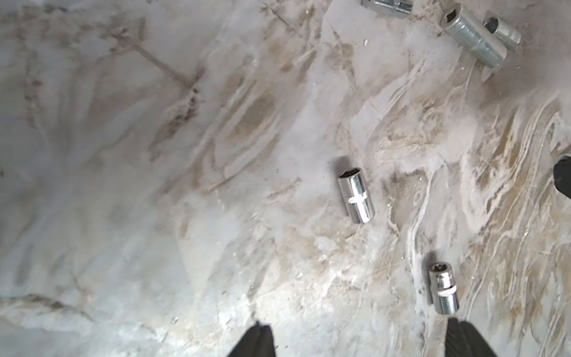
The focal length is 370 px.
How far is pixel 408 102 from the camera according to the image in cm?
20.4

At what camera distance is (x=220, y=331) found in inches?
7.20

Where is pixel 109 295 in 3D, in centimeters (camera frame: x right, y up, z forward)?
(-6.4, -4.1, 16.6)

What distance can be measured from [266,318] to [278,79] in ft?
0.35

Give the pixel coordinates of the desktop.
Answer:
(69, 75)

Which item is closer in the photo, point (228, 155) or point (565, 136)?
point (228, 155)

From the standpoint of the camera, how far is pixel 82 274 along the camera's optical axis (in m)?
0.16

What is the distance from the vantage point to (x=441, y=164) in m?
0.22

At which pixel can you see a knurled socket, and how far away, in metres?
(443,292), 0.213 metres

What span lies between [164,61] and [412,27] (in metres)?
0.13

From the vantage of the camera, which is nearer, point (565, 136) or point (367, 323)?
point (367, 323)

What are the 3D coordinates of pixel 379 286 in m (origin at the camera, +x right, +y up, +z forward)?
(0.054, -0.057, 0.211)

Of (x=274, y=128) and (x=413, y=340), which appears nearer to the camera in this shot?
(x=274, y=128)

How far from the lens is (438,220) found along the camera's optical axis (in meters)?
0.22

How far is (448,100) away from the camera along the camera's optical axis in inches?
8.42

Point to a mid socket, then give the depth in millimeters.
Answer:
(355, 197), 187 millimeters

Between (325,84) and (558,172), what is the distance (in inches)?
5.20

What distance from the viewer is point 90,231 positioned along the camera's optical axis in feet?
0.53

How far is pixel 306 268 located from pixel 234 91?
8.8 centimetres

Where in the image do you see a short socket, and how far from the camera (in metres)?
[504, 32], 0.209 metres

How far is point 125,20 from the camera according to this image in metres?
0.15
